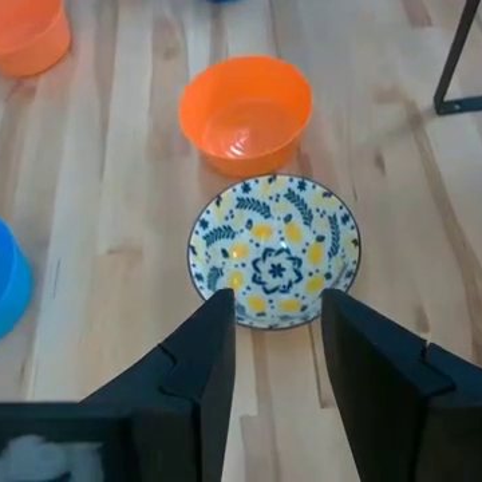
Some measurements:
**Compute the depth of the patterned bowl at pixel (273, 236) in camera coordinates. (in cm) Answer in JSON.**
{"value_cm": 35.4}

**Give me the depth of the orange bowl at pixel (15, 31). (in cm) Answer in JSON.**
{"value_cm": 52.3}

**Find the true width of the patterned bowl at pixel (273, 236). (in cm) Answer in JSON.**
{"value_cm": 12.1}

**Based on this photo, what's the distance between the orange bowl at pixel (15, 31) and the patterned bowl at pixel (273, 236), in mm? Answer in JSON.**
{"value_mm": 427}

